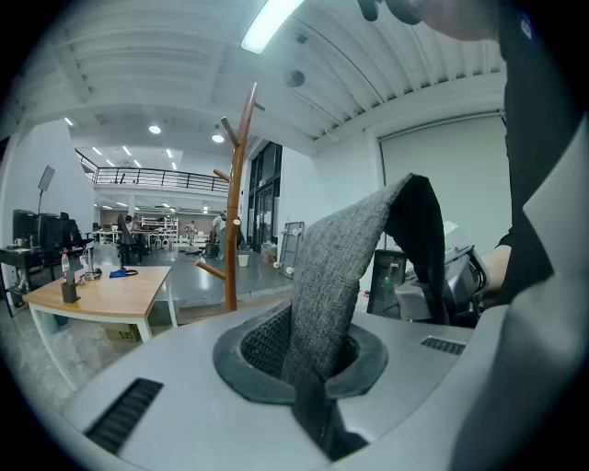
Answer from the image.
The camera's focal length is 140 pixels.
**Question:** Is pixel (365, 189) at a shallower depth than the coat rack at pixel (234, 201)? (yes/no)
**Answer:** no

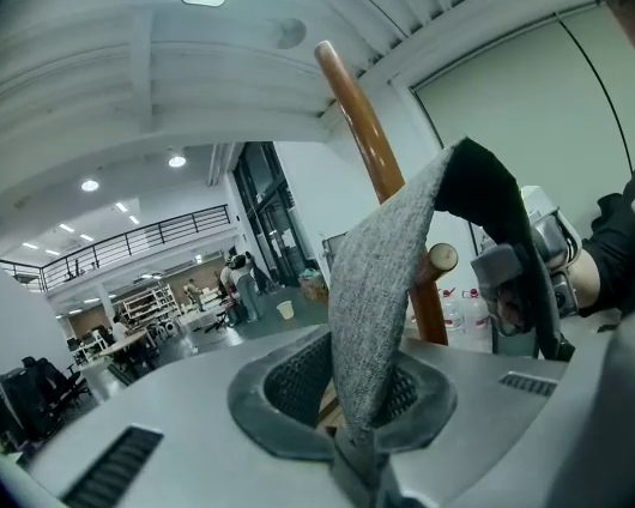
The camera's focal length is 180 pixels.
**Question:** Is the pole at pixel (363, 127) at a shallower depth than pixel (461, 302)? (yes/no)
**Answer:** yes

